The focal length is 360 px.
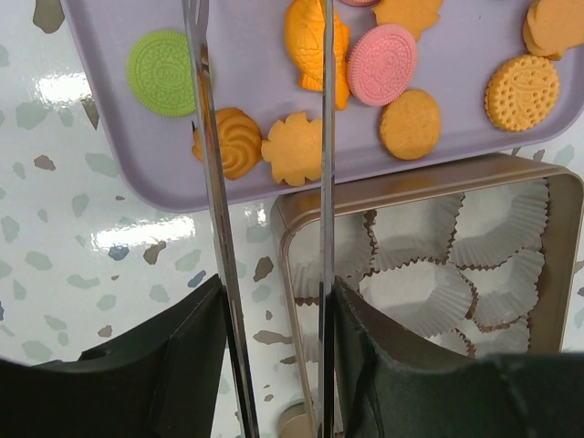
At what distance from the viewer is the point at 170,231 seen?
0.231 meters

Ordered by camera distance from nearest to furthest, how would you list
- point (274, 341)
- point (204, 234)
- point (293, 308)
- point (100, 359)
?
1. point (100, 359)
2. point (293, 308)
3. point (204, 234)
4. point (274, 341)

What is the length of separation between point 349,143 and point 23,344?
25.8 cm

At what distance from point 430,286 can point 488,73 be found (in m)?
0.157

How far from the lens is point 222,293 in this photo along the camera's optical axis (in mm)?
128

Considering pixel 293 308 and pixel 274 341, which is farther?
pixel 274 341

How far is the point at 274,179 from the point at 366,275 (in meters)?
0.090

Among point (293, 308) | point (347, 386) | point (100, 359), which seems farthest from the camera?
point (293, 308)

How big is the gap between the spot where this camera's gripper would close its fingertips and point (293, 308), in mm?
57

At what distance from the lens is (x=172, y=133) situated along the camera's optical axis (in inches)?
8.22

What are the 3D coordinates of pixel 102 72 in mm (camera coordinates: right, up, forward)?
(-106, 81, 192)

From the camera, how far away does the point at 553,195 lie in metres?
0.230

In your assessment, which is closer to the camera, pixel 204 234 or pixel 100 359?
pixel 100 359

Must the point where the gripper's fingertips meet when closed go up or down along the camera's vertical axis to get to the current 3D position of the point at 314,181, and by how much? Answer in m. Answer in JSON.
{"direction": "up", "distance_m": 0.050}

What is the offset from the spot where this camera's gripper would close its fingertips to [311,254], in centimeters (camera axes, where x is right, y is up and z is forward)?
(1.7, 0.3, 9.1)

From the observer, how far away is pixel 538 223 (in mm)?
246

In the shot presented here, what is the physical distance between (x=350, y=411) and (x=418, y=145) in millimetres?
179

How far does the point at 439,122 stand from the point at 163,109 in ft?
0.551

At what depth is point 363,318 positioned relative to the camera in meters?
0.095

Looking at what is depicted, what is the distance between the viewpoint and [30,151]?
20.2 centimetres

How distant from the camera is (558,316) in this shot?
0.805ft

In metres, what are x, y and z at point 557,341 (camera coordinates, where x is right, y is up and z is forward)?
(0.185, -0.086, 0.251)

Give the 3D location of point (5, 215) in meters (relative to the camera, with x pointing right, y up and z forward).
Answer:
(-0.175, 0.004, 0.211)

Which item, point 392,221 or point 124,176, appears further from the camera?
point 392,221

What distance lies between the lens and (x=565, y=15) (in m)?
0.212

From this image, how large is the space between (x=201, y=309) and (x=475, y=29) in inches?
9.11

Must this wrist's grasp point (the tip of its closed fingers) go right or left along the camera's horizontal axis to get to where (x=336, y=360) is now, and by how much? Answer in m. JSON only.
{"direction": "right", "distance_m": 0.021}
